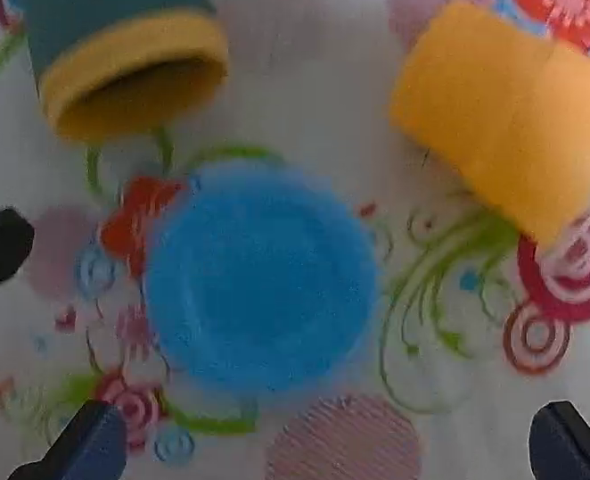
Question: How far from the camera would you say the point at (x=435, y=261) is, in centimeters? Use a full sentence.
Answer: The z-distance from the camera to the point at (x=435, y=261) is 20.3 cm.

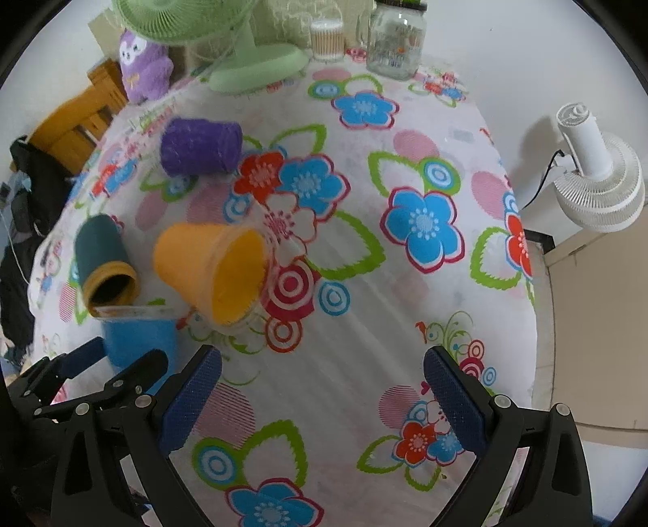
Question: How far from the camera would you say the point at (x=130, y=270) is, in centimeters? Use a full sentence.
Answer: The z-distance from the camera to the point at (x=130, y=270) is 18.4 cm.

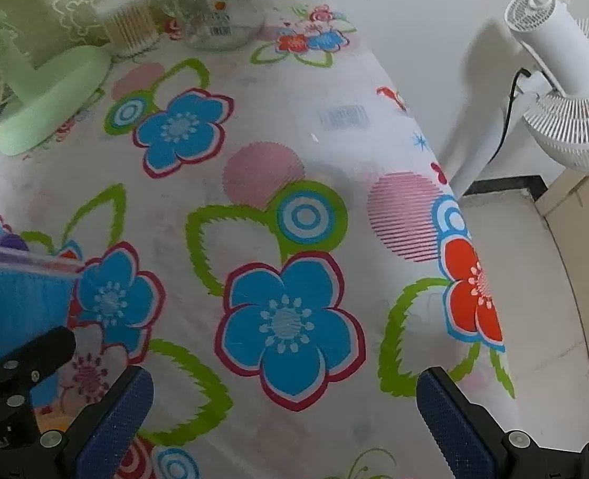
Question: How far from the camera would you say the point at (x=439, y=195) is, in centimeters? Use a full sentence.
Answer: The z-distance from the camera to the point at (x=439, y=195) is 20.3 cm.

